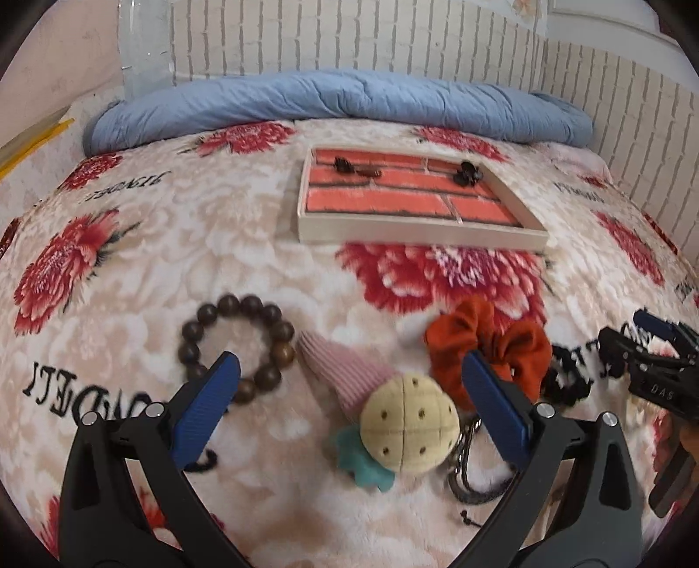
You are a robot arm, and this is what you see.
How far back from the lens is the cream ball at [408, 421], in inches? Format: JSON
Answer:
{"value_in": 5.0}
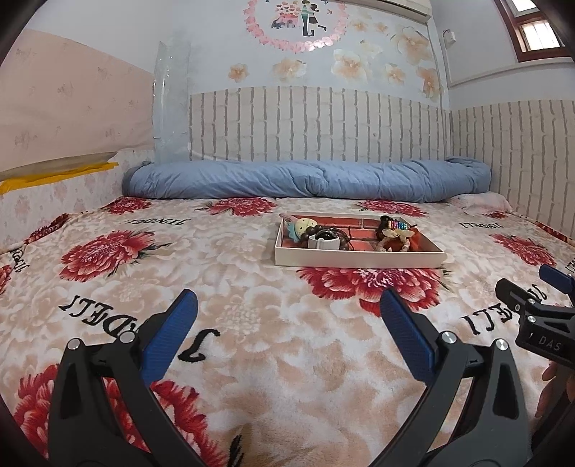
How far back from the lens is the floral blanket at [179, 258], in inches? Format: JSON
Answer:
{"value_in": 15.1}
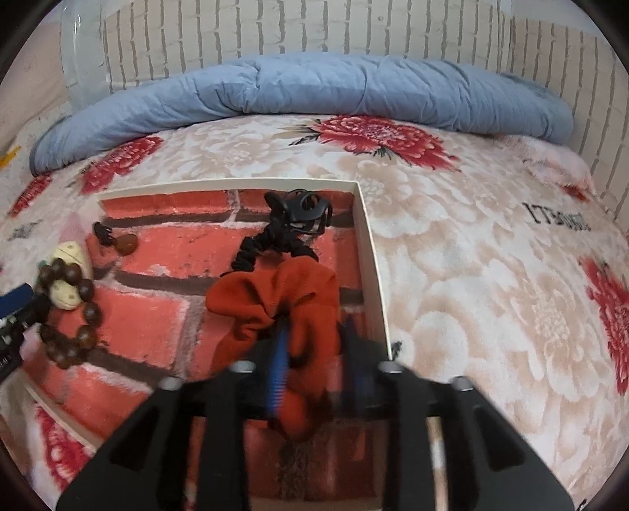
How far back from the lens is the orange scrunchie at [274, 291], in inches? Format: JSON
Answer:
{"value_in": 4.8}
